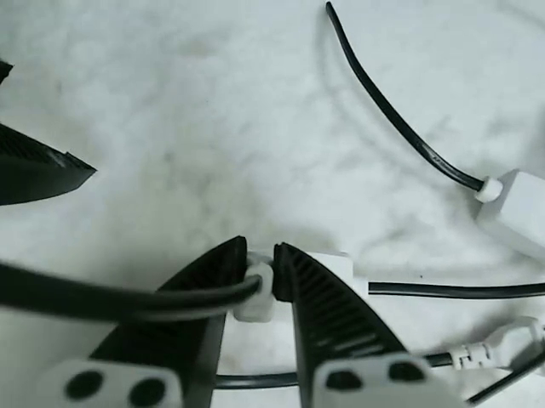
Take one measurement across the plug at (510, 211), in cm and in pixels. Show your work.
Actual size ~ 3.4 cm
Endpoints: (510, 172), (510, 246)
Size in pixels = 246 - 172 = 74 px
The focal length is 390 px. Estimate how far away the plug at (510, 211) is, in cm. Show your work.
Depth = focal length * actual size / size in pixels = 390 * 3.4 / 74 = 17.9 cm
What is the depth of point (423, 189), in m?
0.18
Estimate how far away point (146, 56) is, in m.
0.20
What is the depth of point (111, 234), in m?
0.17
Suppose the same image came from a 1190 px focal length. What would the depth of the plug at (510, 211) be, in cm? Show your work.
Depth = focal length * actual size / size in pixels = 1190 * 3.4 / 74 = 54.7 cm
